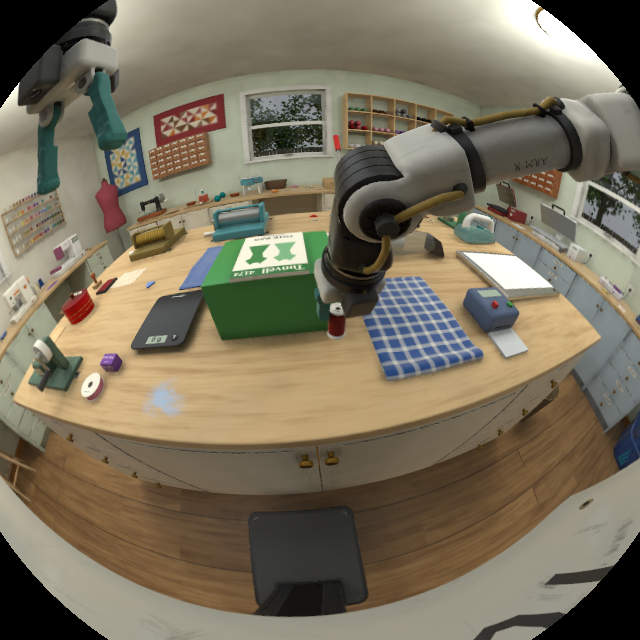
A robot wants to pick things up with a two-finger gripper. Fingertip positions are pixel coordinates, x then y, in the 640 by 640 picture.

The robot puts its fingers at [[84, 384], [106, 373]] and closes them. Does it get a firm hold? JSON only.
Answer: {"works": false, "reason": "blocked"}

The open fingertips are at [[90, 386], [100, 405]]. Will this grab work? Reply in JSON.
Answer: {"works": false, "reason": "finger_hits_object"}

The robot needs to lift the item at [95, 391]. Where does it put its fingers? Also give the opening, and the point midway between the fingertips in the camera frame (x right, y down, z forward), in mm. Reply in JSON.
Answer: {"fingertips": [[84, 402], [104, 374]], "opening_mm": 90, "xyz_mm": [-532, 161, 340]}

